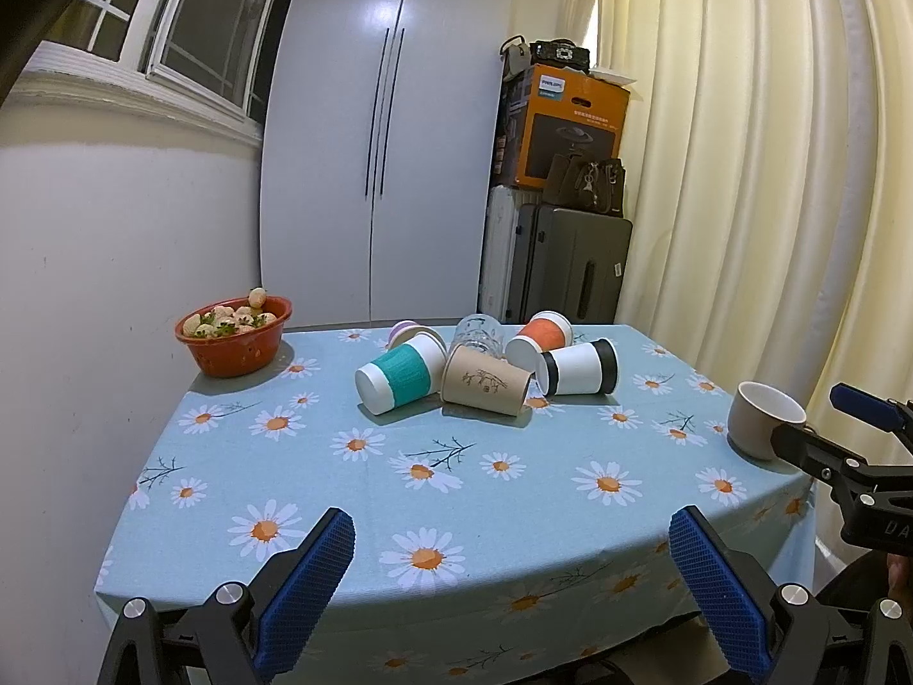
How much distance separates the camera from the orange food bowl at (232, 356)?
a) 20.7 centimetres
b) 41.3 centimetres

b) 41.3 centimetres

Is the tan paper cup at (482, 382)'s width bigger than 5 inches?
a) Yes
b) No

b) No

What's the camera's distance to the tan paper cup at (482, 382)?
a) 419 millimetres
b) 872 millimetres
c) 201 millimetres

a) 419 millimetres

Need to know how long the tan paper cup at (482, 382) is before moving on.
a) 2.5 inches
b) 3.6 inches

b) 3.6 inches

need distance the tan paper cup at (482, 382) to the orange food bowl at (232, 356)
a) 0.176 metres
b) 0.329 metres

b) 0.329 metres

